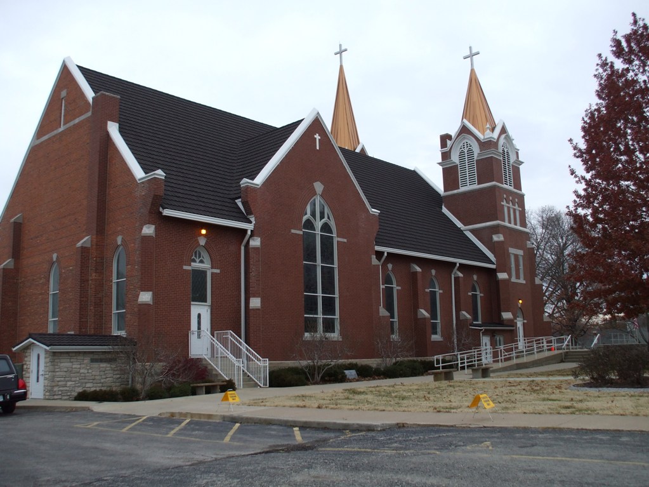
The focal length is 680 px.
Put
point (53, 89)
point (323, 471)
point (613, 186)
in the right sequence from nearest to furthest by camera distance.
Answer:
point (323, 471)
point (613, 186)
point (53, 89)

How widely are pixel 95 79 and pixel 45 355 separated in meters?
12.5

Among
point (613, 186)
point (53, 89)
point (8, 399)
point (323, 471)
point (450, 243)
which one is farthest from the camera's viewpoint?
point (450, 243)

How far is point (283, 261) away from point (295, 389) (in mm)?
6099

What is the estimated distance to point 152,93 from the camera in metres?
30.8

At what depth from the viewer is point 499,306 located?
40.4 metres

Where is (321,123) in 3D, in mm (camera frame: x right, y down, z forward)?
(-139, -5242, 29875)

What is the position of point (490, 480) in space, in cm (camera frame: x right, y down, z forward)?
(180, 258, 744)

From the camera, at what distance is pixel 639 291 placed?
21500 mm

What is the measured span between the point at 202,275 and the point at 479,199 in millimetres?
22225

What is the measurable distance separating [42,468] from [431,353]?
26521mm

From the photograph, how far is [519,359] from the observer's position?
36406 millimetres

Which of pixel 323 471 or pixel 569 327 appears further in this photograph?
pixel 569 327

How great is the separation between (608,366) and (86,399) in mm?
14841

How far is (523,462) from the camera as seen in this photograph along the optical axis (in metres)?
8.35

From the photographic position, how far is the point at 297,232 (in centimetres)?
2766

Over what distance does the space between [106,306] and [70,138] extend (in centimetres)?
781

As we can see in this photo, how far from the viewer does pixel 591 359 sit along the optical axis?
18.1 meters

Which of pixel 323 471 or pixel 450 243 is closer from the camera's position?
pixel 323 471

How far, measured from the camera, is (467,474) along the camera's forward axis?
7770 mm

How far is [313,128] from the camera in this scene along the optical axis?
1157 inches

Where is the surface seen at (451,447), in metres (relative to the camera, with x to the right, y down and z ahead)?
(1.80, 2.89, 9.67)

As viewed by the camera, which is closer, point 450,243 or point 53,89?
point 53,89
